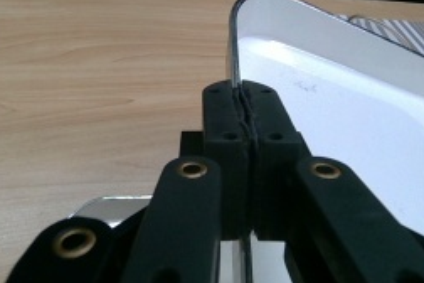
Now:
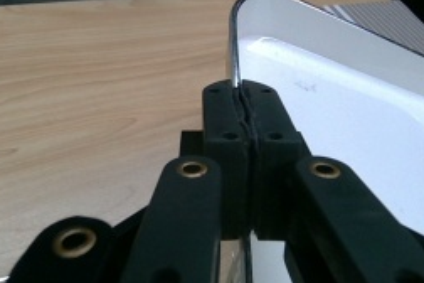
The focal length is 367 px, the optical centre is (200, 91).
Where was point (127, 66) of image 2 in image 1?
[219, 45]
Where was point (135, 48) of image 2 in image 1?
[226, 31]
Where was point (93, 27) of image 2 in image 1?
[190, 8]
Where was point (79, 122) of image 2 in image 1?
[182, 85]
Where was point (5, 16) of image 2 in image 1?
out of view
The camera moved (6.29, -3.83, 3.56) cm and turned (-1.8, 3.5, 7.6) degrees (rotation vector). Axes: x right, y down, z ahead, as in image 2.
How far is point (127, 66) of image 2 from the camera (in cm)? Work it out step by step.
In image 1: (219, 45)
Lens distortion: small
Corrected for the turn = (219, 45) rotated by (1.8, -3.5, -7.6) degrees = (190, 33)
Shift in x = 190 - 127 = 63 px
Pixels from centre = 190 - 200 = -10 px
Depth = (focal length × move right - pixels from centre × move ahead) / shift = (367 × 6.29 - (-10) × 3.56) / 63 = (2308.43 - (-35.6)) / 63 = 2344.03 / 63 = 37.2 cm
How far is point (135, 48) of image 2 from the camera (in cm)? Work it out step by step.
In image 1: (226, 31)
Lens distortion: small
Corrected for the turn = (226, 31) rotated by (1.8, -3.5, -7.6) degrees = (195, 18)
Shift in x = 195 - 135 = 60 px
Pixels from centre = 195 - 200 = -5 px
Depth = (focal length × move right - pixels from centre × move ahead) / shift = (367 × 6.29 - (-5) × 3.56) / 60 = (2308.43 - (-17.8)) / 60 = 2326.23 / 60 = 38.8 cm
